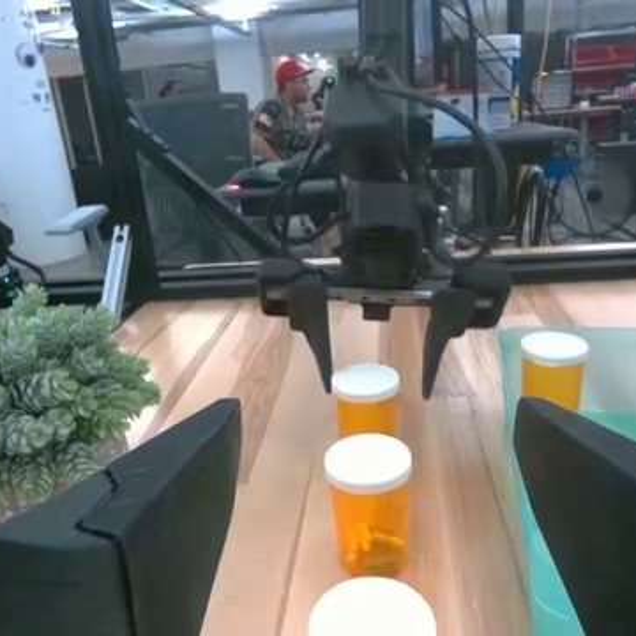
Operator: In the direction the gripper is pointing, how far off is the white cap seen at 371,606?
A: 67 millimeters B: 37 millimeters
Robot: A
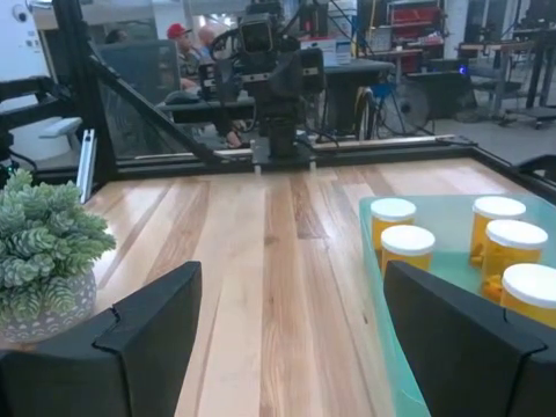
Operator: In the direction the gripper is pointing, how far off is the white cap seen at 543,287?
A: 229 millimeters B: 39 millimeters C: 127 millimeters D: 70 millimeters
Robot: C
